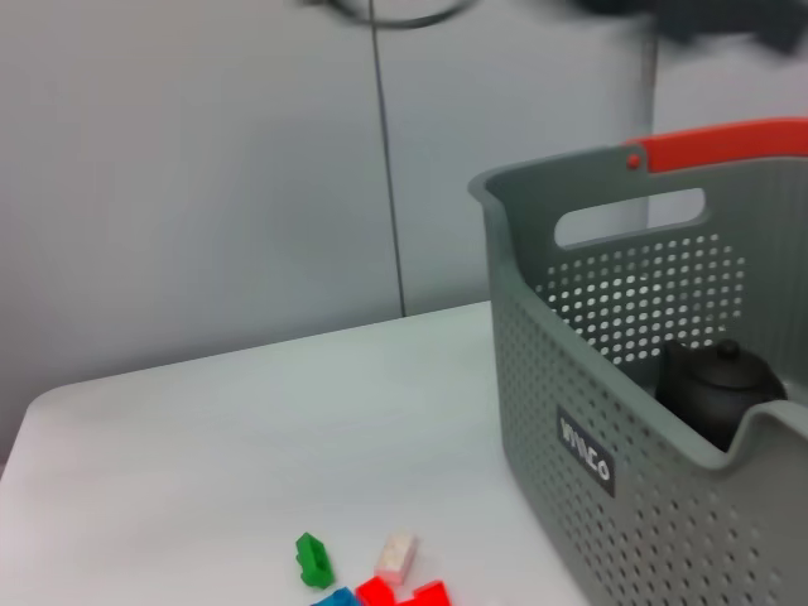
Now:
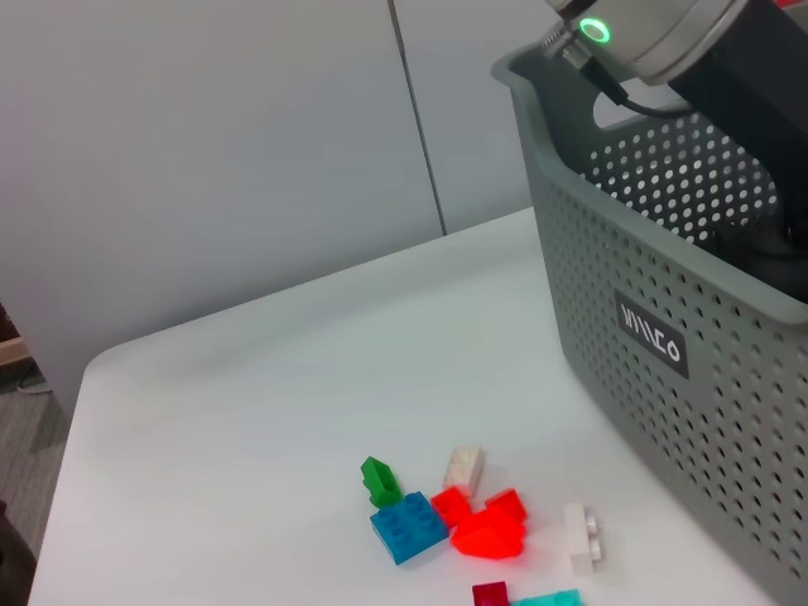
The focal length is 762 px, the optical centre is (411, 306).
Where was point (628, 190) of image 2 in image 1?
[578, 304]
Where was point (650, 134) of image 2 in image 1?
[604, 258]
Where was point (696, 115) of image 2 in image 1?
[647, 247]
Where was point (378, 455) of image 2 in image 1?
[314, 531]
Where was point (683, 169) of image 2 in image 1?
[630, 293]
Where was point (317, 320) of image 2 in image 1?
[270, 385]
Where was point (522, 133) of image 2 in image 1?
[488, 245]
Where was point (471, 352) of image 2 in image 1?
[416, 438]
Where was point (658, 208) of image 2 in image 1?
[604, 325]
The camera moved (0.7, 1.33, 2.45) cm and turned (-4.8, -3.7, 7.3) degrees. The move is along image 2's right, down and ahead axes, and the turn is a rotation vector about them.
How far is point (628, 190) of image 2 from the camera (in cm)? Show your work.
Match in image 1: (578, 304)
Lens distortion: small
With the camera's turn undone = (578, 304) rotated by (4.8, 3.7, -7.3) degrees = (625, 215)
Shift in y = 215 - 190 = 25 px
Pixels from centre = 215 - 306 = -91 px
Depth = (focal length × move down - pixels from centre × move ahead) / shift = (762 × 1.33 - (-91) × 2.45) / 25 = (1013.46 - (-222.95)) / 25 = 1236.41 / 25 = 49.5 cm
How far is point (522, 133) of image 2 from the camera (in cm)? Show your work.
Match in image 1: (488, 245)
Lens distortion: small
With the camera's turn undone = (488, 245) rotated by (4.8, 3.7, -7.3) degrees = (526, 167)
Shift in y = 167 - 133 = 34 px
Pixels from centre = 167 - 306 = -139 px
Depth = (focal length × move down - pixels from centre × move ahead) / shift = (762 × 1.33 - (-139) × 2.45) / 34 = (1013.46 - (-340.55)) / 34 = 1354.01 / 34 = 39.8 cm
